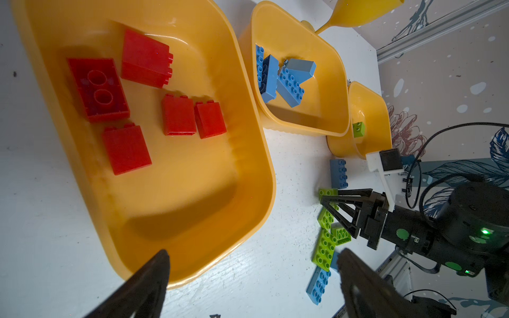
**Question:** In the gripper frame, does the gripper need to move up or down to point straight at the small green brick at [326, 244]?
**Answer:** down

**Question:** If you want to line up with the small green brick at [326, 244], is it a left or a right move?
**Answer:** right

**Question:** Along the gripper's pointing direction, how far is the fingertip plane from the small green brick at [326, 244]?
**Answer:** 17.9 centimeters

